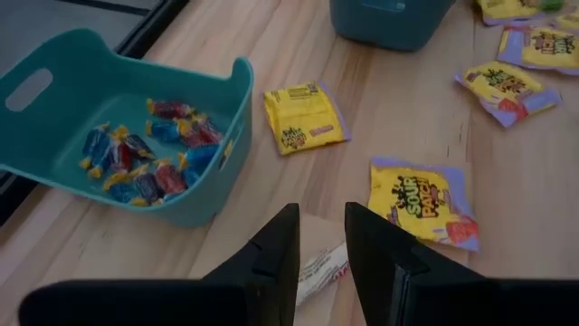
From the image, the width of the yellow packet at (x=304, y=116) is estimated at 7.2 cm.
